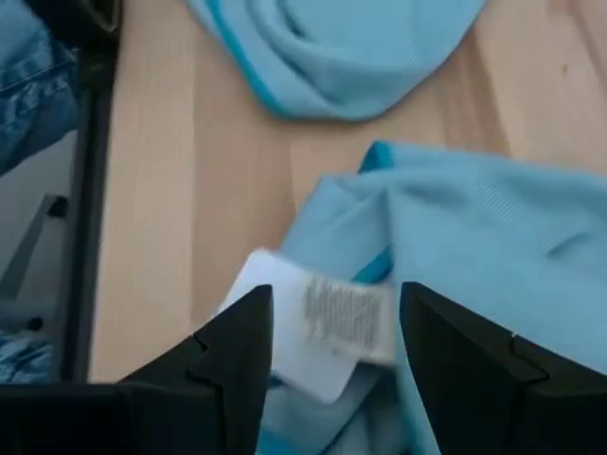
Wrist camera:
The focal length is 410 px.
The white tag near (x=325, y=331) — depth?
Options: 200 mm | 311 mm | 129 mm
129 mm
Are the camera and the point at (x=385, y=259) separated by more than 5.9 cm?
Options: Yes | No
Yes
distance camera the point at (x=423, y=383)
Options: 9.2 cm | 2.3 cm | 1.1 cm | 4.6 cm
9.2 cm
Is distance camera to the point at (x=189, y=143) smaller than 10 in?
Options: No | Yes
Yes
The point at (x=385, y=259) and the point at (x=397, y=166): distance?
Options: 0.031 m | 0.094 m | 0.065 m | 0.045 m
0.045 m
